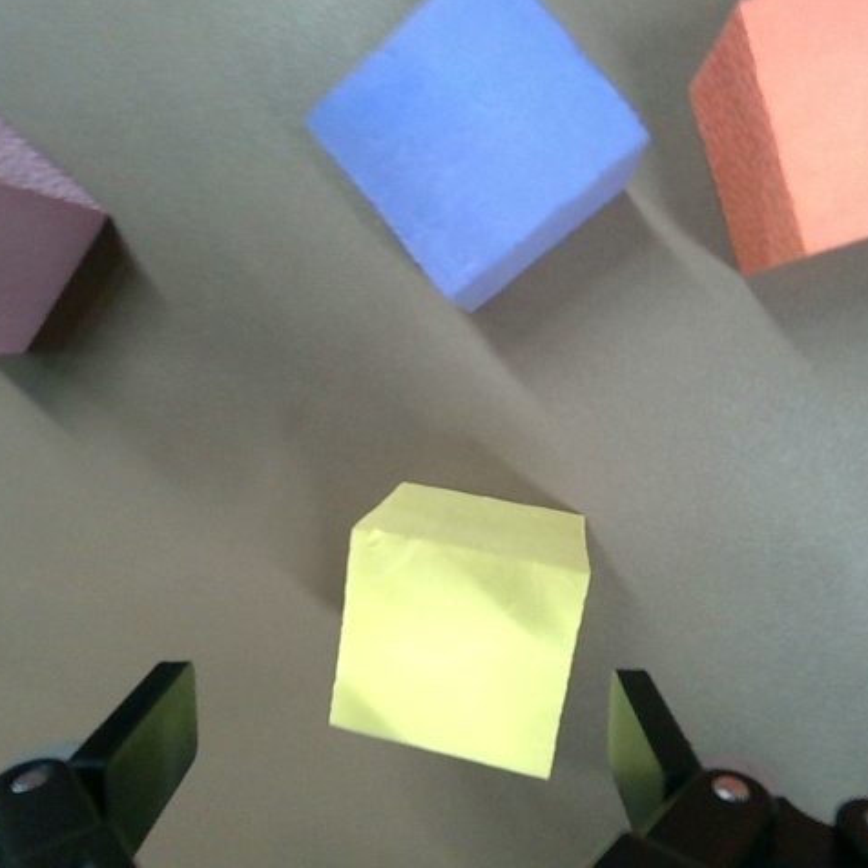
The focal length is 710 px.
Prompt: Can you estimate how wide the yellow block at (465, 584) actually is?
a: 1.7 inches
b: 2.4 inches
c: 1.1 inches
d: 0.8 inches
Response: b

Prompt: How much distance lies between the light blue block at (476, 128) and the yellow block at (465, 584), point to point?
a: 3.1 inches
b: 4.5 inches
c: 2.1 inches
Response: b

